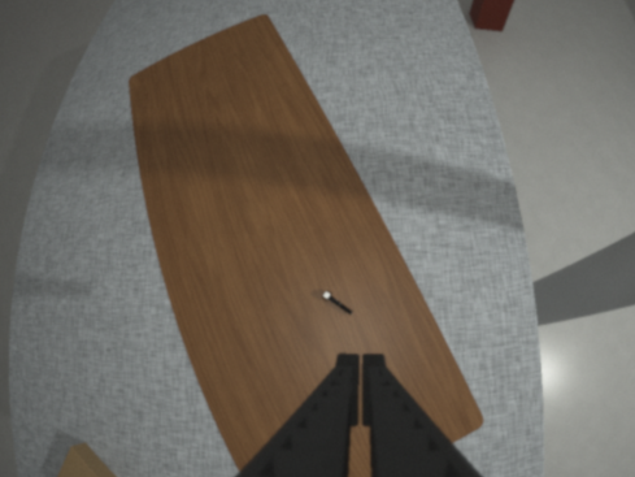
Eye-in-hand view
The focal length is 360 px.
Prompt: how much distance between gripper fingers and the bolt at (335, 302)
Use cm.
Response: It measures 16.7 cm.

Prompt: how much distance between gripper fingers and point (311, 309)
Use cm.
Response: It measures 17.5 cm.

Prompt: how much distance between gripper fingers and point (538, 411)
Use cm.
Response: It measures 23.8 cm.

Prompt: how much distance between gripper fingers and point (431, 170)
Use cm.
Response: It measures 25.1 cm.

